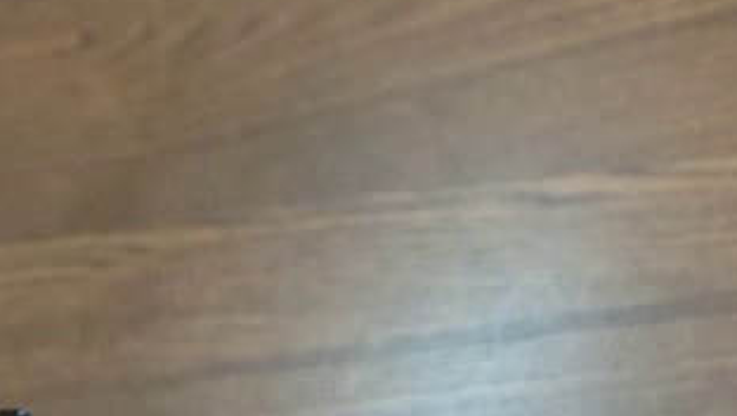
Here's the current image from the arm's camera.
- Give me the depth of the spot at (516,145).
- 401 mm
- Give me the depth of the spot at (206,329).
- 363 mm
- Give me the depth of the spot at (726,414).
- 348 mm
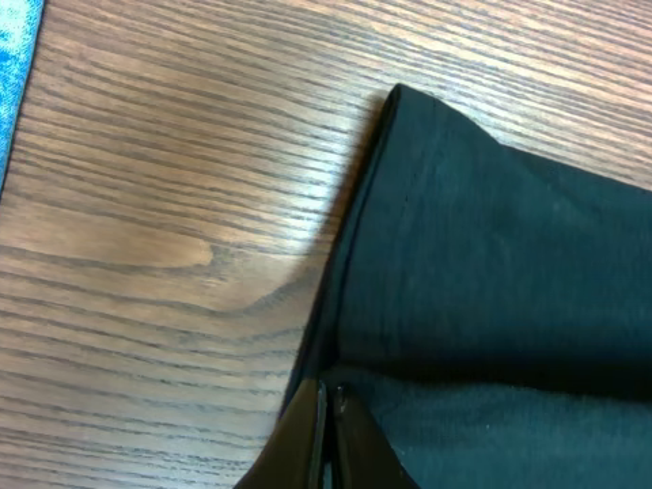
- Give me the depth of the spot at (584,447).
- 181 mm
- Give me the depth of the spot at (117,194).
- 157 mm
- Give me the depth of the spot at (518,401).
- 176 mm
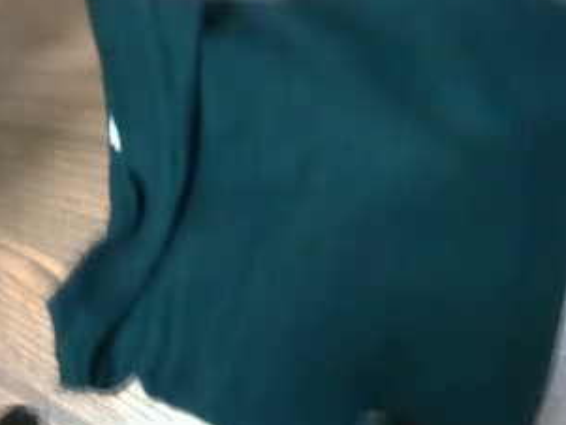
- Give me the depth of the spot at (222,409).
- 291 mm
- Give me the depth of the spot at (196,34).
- 294 mm
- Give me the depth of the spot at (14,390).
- 327 mm
